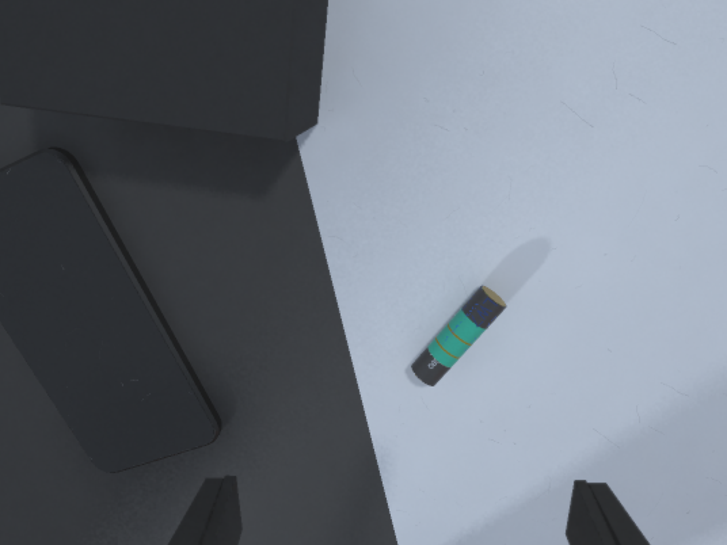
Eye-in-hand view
* **nearer the camera, pixel (141, 541) or pixel (669, 77):** pixel (669, 77)
* **pixel (387, 438) rearward offset from pixel (539, 61):** 6 cm
* **pixel (453, 236) observed depth:** 25 cm
* **pixel (347, 53)–the battery at (457, 335) distance:** 13 cm
* **line length pixel (667, 23) to pixel (669, 77):** 2 cm
